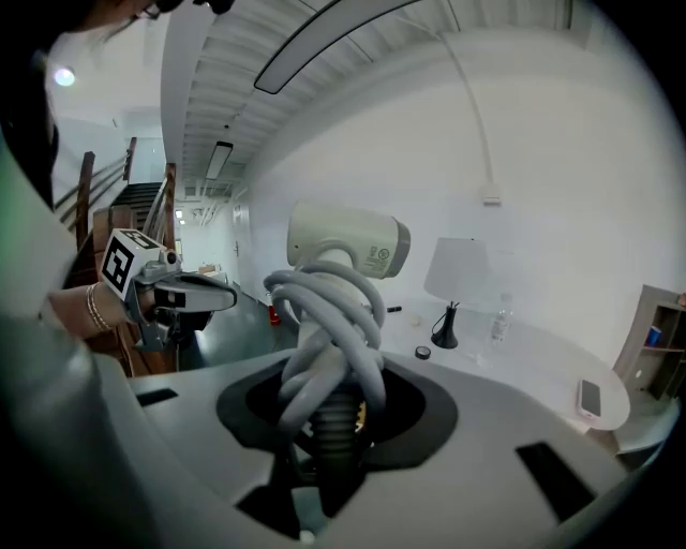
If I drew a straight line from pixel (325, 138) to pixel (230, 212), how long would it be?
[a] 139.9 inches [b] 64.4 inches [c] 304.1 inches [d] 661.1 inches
a
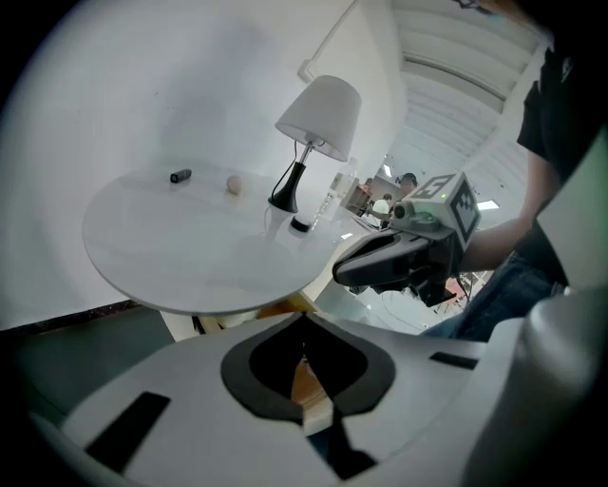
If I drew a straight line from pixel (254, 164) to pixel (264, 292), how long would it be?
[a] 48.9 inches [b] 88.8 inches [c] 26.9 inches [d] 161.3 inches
c
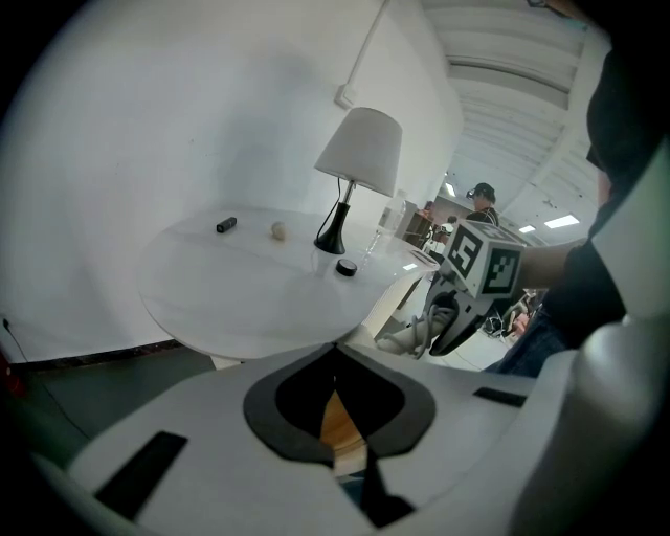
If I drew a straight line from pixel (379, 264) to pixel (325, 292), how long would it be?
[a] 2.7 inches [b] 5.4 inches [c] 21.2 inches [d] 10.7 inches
d
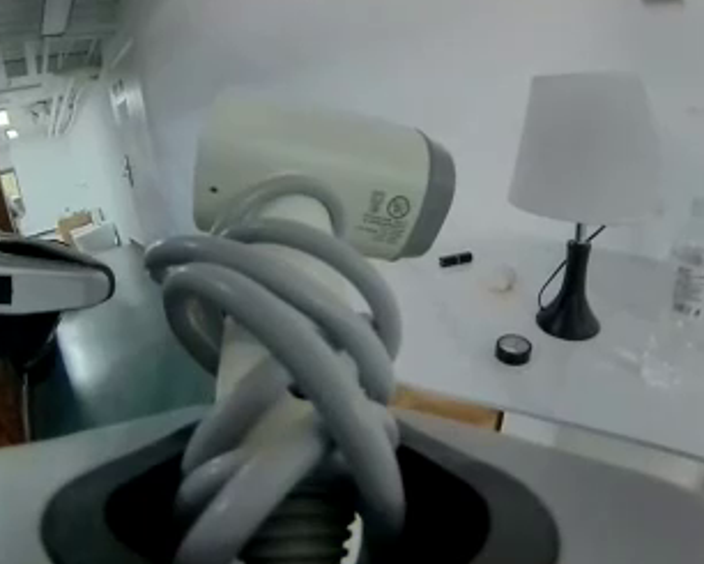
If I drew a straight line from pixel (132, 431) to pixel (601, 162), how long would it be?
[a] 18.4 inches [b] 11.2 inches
a
